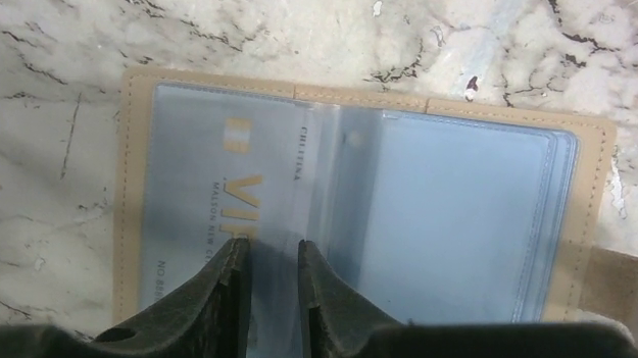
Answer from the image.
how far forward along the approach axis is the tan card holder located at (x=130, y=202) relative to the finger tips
2.0 centimeters.
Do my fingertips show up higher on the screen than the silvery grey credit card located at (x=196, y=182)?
No.
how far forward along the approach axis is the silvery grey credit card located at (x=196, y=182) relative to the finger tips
2.2 centimeters.
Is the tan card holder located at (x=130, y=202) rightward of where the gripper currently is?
No.
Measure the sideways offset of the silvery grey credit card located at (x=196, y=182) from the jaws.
2.8 centimeters to the left.
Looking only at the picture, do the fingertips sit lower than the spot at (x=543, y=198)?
Yes.
